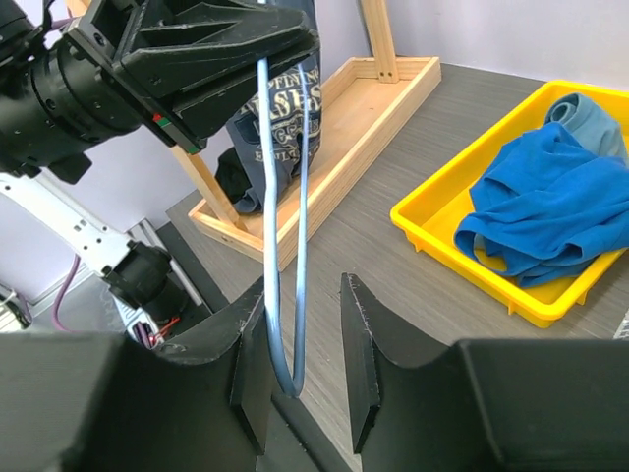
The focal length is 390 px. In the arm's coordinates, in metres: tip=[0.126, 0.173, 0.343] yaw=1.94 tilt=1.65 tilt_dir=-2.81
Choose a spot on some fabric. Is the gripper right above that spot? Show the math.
Fabric: at (551, 201)
Going straight down, the gripper lands: below the image
Gap right in the image ≈ 0.193 m
Gap up in the image ≈ 0.225 m
Image right, in the arm's axes = (cos(yaw), sin(yaw)) = (cos(1.94), sin(1.94)) = (-0.361, 0.933)
Image up, in the arm's axes = (-sin(yaw), cos(yaw)) = (-0.933, -0.361)
Move = gap right × image right + gap up × image up = 0.193 × (-0.361, 0.933) + 0.225 × (-0.933, -0.361) = (-0.280, 0.099) m
Target = tip + move = (0.126, 0.173) + (-0.280, 0.099) = (-0.154, 0.272) m
Distance to move = √((-0.280)² + 0.099²) = 0.297 m
Lined up (within 0.02 m)? 0.297 ≥ 0.02, so no
